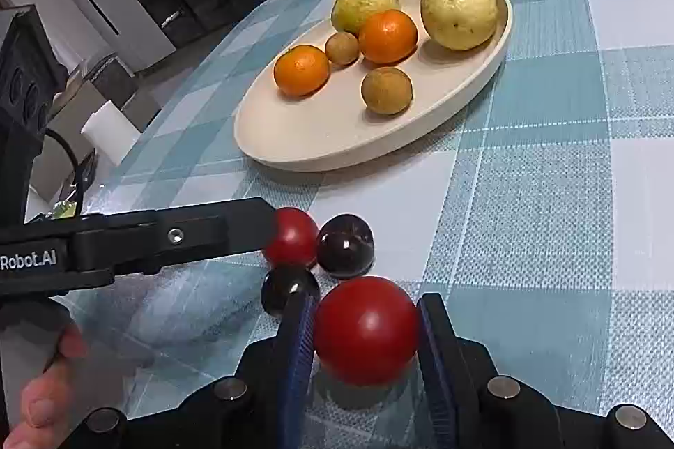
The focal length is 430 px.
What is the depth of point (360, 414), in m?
0.141
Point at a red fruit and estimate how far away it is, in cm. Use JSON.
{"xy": [364, 339], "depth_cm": 10.8}
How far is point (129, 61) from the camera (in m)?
2.970
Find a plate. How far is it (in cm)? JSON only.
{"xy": [322, 132], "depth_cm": 26.8}
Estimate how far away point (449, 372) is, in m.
0.083
